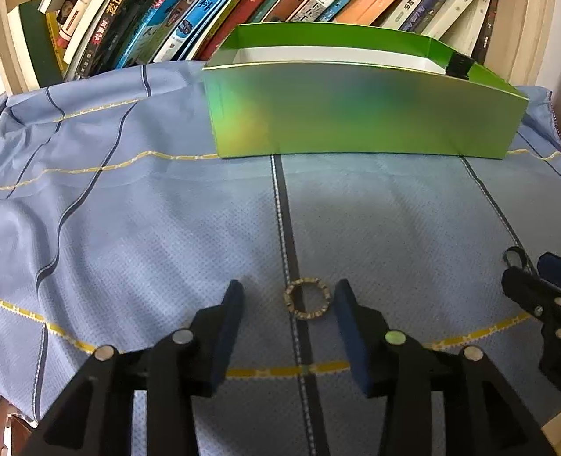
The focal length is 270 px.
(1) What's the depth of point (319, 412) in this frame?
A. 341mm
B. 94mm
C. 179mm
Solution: B. 94mm
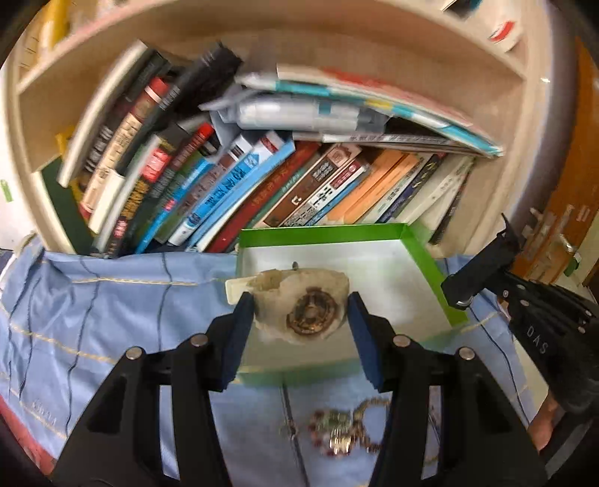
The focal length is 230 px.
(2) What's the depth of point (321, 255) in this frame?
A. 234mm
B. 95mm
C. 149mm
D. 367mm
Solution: D. 367mm
